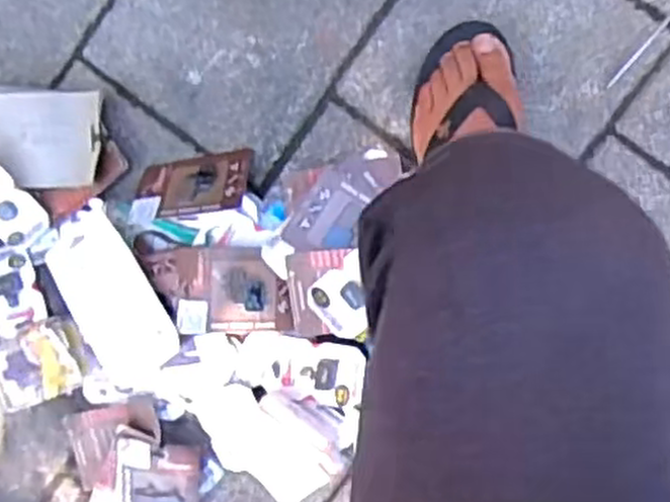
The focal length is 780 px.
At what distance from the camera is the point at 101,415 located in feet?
2.843

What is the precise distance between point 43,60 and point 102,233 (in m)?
0.209

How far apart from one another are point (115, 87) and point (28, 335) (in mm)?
272

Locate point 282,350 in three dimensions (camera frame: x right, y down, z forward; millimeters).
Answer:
(-47, 98, 801)

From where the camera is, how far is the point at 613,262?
262mm

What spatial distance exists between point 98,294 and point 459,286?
0.621 meters

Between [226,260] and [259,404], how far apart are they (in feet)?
0.477

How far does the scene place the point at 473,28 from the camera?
751mm

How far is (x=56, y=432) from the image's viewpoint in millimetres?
891

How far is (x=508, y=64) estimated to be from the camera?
2.345 ft

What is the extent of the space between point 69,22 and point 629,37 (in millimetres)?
584

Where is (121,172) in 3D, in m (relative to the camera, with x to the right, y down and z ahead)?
(-0.215, -0.083, 0.846)

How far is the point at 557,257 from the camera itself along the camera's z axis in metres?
0.265

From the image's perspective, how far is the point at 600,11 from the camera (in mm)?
729

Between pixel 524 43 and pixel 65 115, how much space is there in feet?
1.551

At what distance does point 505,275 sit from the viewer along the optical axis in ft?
0.889

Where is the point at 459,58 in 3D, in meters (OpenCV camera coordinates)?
(0.120, -0.183, 0.725)

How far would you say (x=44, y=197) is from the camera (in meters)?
0.864
